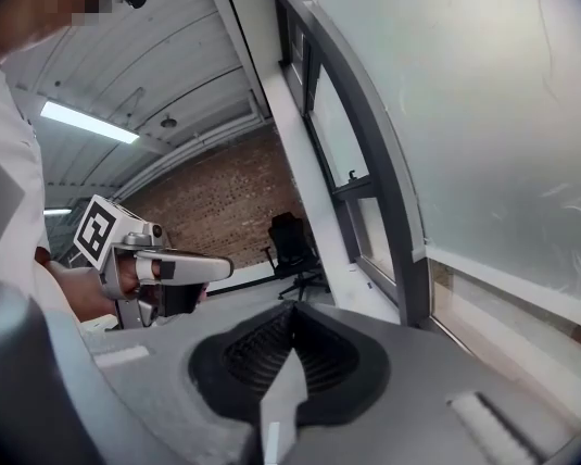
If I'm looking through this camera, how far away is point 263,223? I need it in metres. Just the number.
2.682

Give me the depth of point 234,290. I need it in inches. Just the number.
111.8

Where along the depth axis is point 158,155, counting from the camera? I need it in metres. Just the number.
2.493

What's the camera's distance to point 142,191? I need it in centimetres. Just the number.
271.0

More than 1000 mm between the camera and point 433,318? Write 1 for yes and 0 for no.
0

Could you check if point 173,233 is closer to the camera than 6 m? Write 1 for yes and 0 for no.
1

